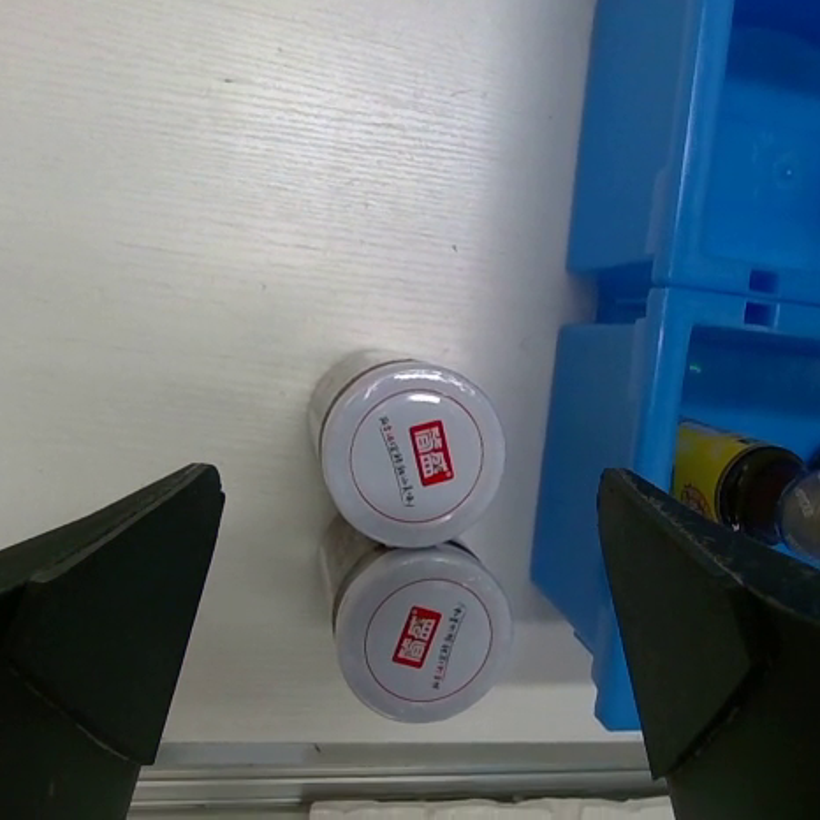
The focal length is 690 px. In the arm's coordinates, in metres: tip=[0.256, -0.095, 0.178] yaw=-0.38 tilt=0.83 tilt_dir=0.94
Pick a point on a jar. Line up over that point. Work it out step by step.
Jar: at (410, 442)
Where the gripper would land: (356, 438)
Error right in the picture ≈ 0.017 m
Error up in the picture ≈ -0.002 m
Picture right, in the arm's axes = (cos(yaw), sin(yaw)) = (cos(-0.38), sin(-0.38)) = (0.929, -0.371)
Picture up, in the arm's axes = (-sin(yaw), cos(yaw)) = (0.371, 0.929)
Move = error right × picture right + error up × picture up = 0.017 × (0.929, -0.371) + (-0.002) × (0.371, 0.929) = (0.015, -0.008) m
Target = tip + move = (0.256, -0.095) + (0.015, -0.008) = (0.271, -0.103) m
Length of the move = √(0.015² + (-0.008)²) = 0.017 m
Lined up already (within 0.02 m)? 0.017 < 0.02, so yes
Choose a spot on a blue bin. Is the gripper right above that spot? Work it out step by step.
Blue bin: at (746, 205)
Where the gripper would land: (356, 438)
Error right in the picture ≈ 0.207 m
Error up in the picture ≈ 0.099 m
Picture right, in the arm's axes = (cos(yaw), sin(yaw)) = (cos(-0.38), sin(-0.38)) = (0.929, -0.371)
Picture up, in the arm's axes = (-sin(yaw), cos(yaw)) = (0.371, 0.929)
Move = error right × picture right + error up × picture up = 0.207 × (0.929, -0.371) + 0.099 × (0.371, 0.929) = (0.229, 0.015) m
Target = tip + move = (0.256, -0.095) + (0.229, 0.015) = (0.485, -0.080) m
Length of the move = √(0.229² + 0.015²) = 0.229 m
Lined up (within 0.02 m)? 0.229 ≥ 0.02, so no
